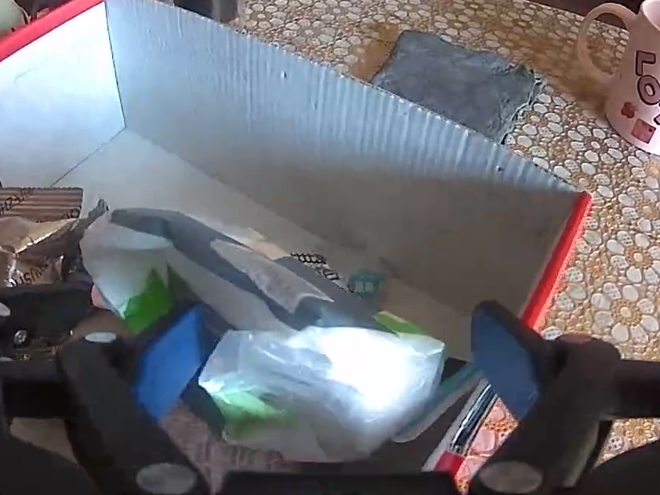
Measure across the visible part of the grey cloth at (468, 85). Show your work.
True span ≈ 10.7 cm
Endpoints: (391, 50), (521, 109)
Span in pixels = √((521 − 391)² + (109 − 50)²) = 143 px
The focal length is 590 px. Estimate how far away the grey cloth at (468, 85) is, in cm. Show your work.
Distance = focal length × true span / span in pixels = 590 × 10.7 / 143 = 44.1 cm
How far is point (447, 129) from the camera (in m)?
0.228
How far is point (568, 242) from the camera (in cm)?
18.7
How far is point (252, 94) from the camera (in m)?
0.283
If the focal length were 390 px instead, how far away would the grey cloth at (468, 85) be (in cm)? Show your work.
Distance = focal length × true span / span in pixels = 390 × 10.7 / 143 = 29.2 cm
